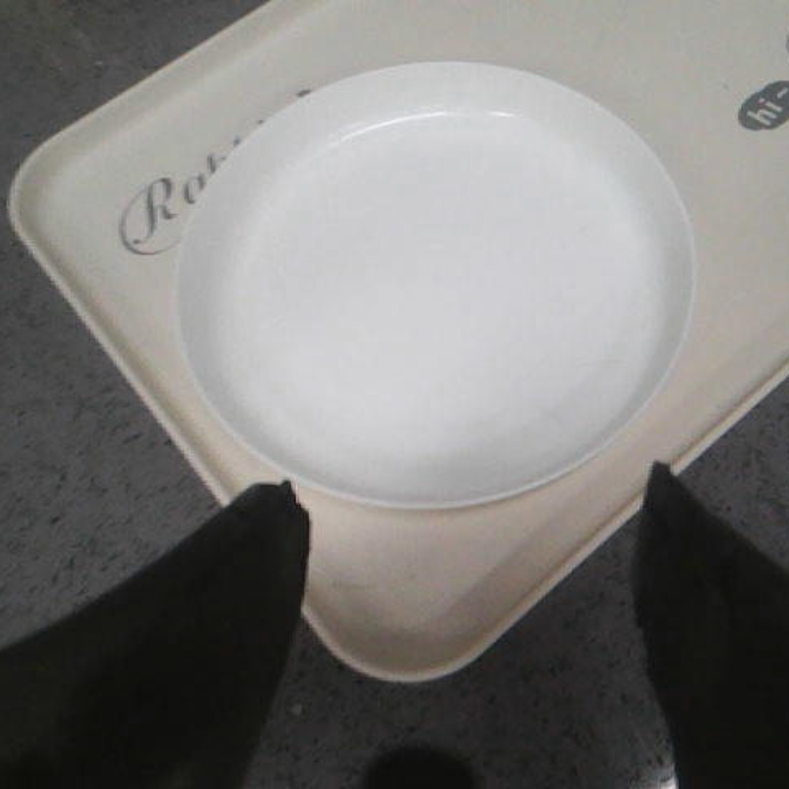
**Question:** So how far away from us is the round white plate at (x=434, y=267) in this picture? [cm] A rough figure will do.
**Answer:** Seen from the camera, the round white plate at (x=434, y=267) lies at a depth of 31 cm.

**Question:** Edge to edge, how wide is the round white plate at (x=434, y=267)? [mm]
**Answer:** The true width of the round white plate at (x=434, y=267) is 183 mm.

